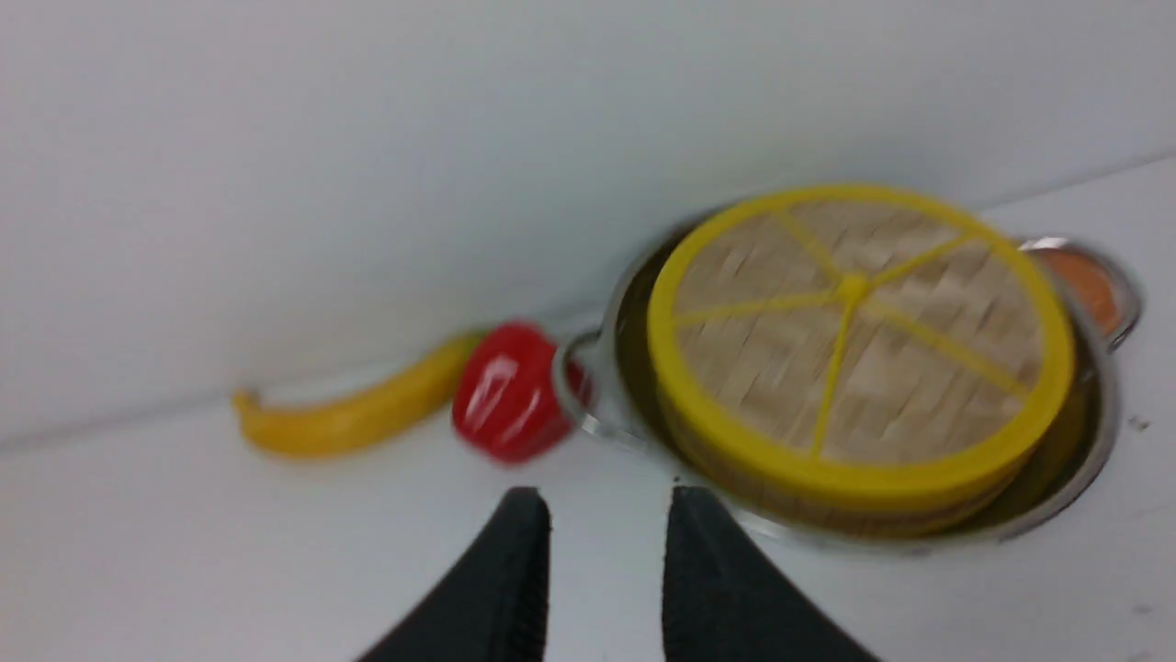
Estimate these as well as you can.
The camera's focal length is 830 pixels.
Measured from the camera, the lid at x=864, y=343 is 46.0 cm away.
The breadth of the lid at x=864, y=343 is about 22.8 cm.
